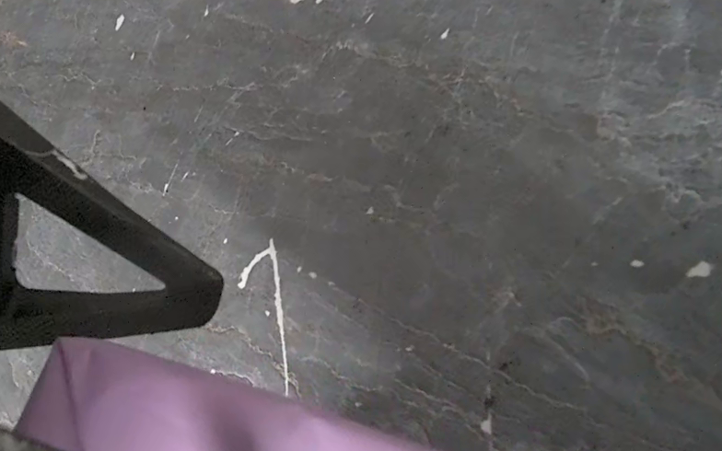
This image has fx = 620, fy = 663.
Pick the nearer of the spot at <186, 213> and the spot at <365, 319>. The spot at <365, 319> is in front.
Please estimate how far the spot at <365, 319> lies from the spot at <21, 160>. Around 14.9 cm.
Q: distance between the spot at <246, 244> and the spot at <282, 20>? I'd say 11.7 cm.
Estimate the camera's range to the spot at <676, 141>. It's roughly 24.1 cm from the lens.
Please determine how far apart the spot at <676, 141> and the spot at <12, 63> are. Best guess: 40.2 cm.
